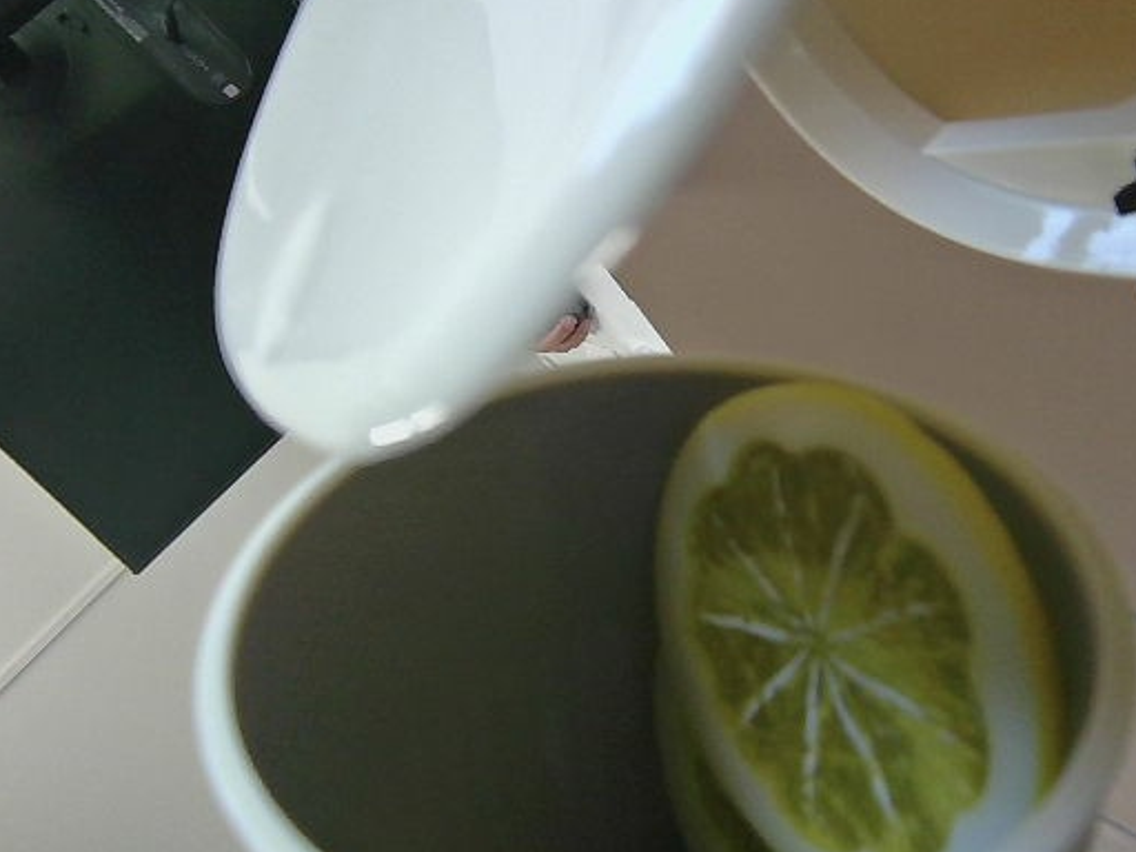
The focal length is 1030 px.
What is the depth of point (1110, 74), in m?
0.160
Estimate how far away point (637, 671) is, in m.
0.150
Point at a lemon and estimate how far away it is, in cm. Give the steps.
Pixel: (855, 635)
Opposite edges: (686, 714), (1015, 549)
Span in the image = sqrt((1015 - 686)**2 + (714 - 549)**2) = 368 px
Actual span ~ 4.5 cm
Distance = focal length * actual span / span in the image = 1030 * 4.5 / 368 = 12.6 cm
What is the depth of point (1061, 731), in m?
0.106
